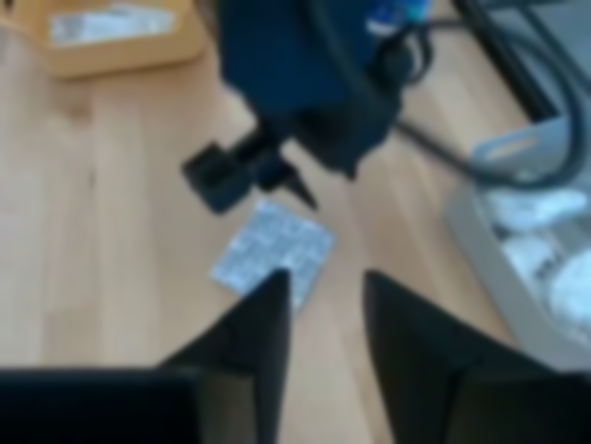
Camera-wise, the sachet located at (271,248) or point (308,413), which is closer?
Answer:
point (308,413)
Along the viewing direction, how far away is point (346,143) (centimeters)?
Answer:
approximately 22.2 centimetres
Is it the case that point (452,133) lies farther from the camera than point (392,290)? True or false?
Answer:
true
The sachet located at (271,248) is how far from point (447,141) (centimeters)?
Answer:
approximately 23.1 centimetres
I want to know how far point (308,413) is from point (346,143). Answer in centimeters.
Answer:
approximately 20.7 centimetres
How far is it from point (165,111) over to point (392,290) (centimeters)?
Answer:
approximately 39.8 centimetres
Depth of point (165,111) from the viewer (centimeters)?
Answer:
approximately 42.8 centimetres
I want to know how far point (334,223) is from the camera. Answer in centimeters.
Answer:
approximately 38.0 centimetres
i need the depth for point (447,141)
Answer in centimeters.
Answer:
approximately 43.6 centimetres
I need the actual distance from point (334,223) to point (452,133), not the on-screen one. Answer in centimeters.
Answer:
approximately 18.0 centimetres
